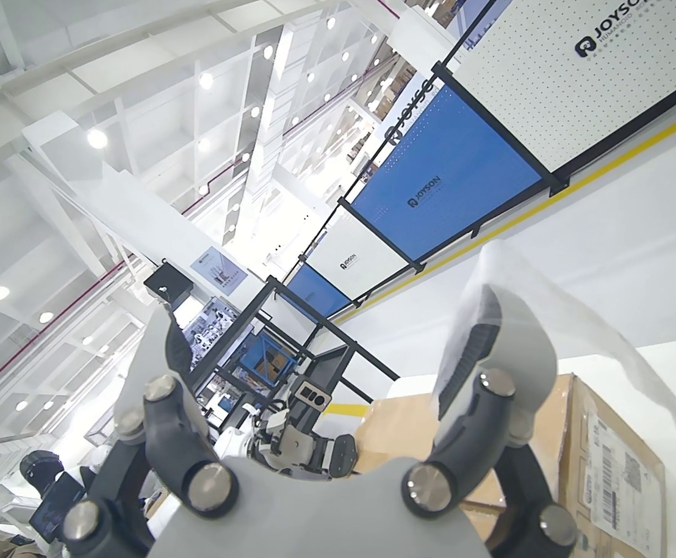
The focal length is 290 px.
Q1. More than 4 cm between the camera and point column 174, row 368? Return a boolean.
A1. true

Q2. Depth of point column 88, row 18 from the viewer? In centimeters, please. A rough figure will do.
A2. Close to 260 cm.

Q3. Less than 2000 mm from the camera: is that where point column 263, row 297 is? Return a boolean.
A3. true

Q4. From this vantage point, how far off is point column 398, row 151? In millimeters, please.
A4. Point column 398, row 151 sits about 2287 mm away.

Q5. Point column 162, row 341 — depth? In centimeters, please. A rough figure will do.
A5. Around 9 cm.

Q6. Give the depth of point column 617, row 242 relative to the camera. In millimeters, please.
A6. The camera is 1262 mm from point column 617, row 242.

